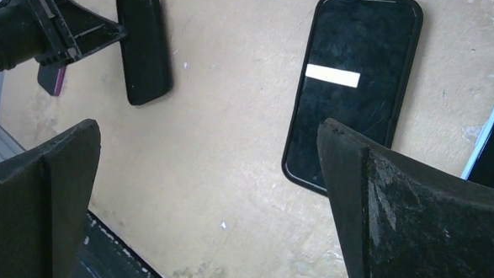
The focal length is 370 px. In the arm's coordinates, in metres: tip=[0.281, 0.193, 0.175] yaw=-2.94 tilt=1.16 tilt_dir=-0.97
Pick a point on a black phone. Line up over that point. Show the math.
Black phone: at (353, 91)
Going straight down, the gripper lands at: (356, 127)
Gap right in the image ≈ 0.003 m
Gap up in the image ≈ 0.026 m
Image right, in the arm's axes = (cos(yaw), sin(yaw)) = (cos(-2.94), sin(-2.94)) = (-0.980, -0.200)
Image up, in the arm's axes = (-sin(yaw), cos(yaw)) = (0.200, -0.980)
Move = gap right · image right + gap up · image up = 0.003 · (-0.980, -0.200) + 0.026 · (0.200, -0.980) = (0.002, -0.026) m
New position = tip + move = (0.281, 0.193) + (0.002, -0.026) = (0.283, 0.167) m
Distance to move = √(0.002² + (-0.026)²) = 0.026 m
Lined up to begin with (within 0.02 m)? 0.026 ≥ 0.02, so no
